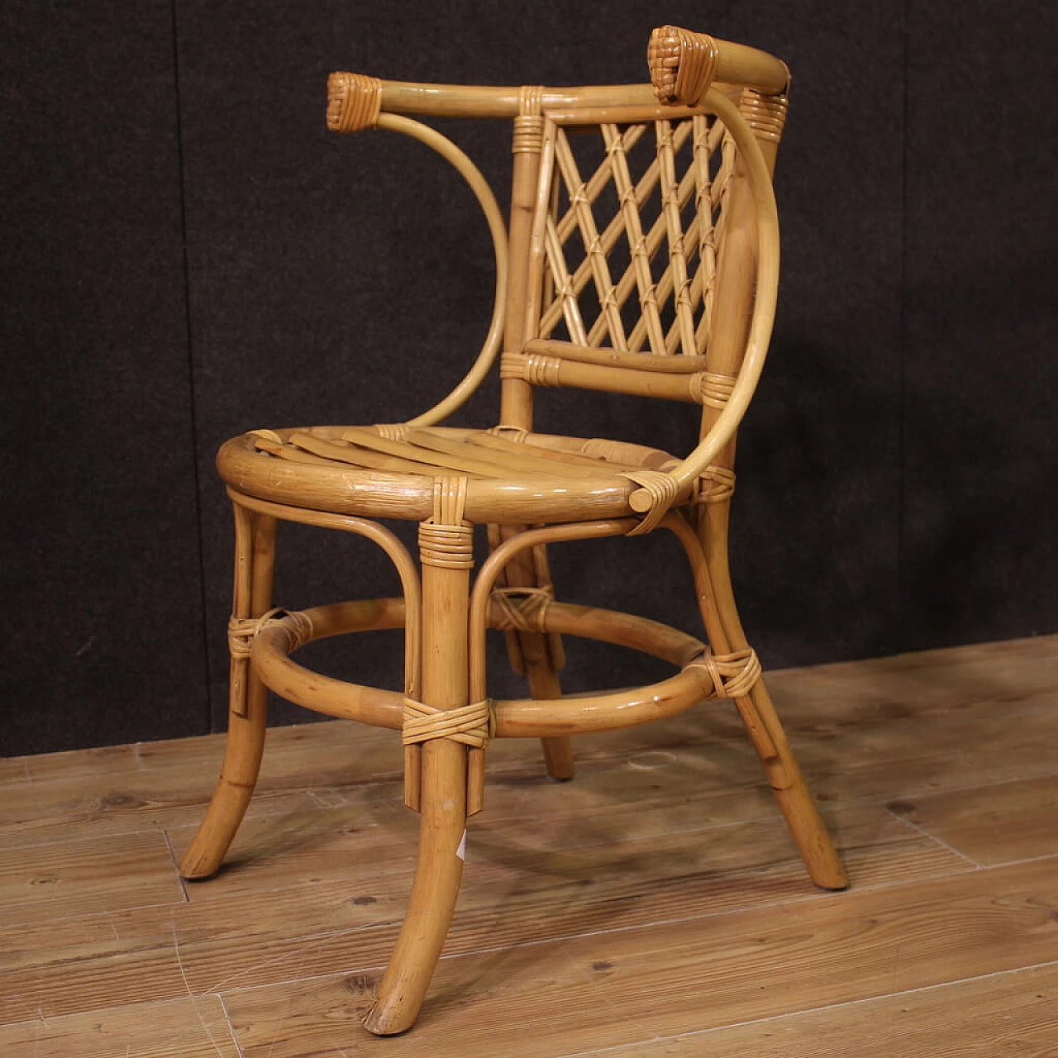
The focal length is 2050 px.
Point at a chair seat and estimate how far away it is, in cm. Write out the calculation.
Position in the image: (433, 456)
Endpoints: (217, 463), (687, 498)
Size in the image = √((687 - 217)² + (498 - 463)²) = 471 px
Real size ≈ 38.9 cm
Depth = focal length · real size / size in the image = 2050 · 38.9 / 471 = 169.3 cm
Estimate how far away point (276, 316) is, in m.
2.270
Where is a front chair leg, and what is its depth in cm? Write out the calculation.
Position in the image: (435, 762)
Endpoints: (405, 1028), (460, 478)
Size in the image = √((460 - 405)² + (1028 - 478)²) = 553 px
Real size ≈ 43.8 cm
Depth = focal length · real size / size in the image = 2050 · 43.8 / 553 = 162.4 cm
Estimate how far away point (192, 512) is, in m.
2.270
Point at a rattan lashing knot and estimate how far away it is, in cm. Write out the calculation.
Position in the image: (449, 722)
Endpoints: (403, 722), (495, 724)
Size in the image = √((495 - 403)² + (724 - 722)²) = 92 px
Real size ≈ 7.3 cm
Depth = focal length · real size / size in the image = 2050 · 7.3 / 92 = 162.7 cm
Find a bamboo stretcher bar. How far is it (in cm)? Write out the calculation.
Position in the image: (506, 710)
Endpoints: (252, 662), (709, 681)
Size in the image = √((709 - 252)² + (681 - 662)²) = 457 px
Real size ≈ 37.9 cm
Depth = focal length · real size / size in the image = 2050 · 37.9 / 457 = 170.0 cm
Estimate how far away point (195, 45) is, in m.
2.175
